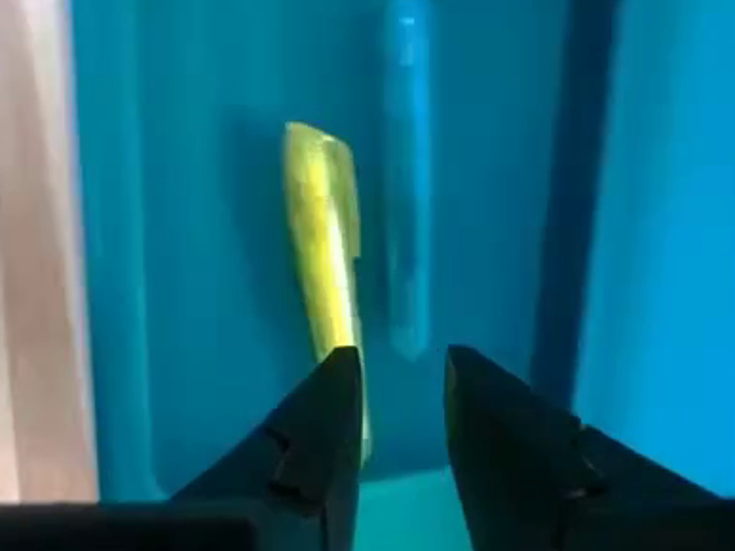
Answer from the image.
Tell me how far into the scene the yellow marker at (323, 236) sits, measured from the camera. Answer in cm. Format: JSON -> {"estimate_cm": 14.4}
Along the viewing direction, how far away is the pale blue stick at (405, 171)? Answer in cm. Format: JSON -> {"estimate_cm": 16.0}
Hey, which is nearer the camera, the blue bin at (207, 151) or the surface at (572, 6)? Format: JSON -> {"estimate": "blue bin at (207, 151)"}
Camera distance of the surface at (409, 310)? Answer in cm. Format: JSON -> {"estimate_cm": 17.0}
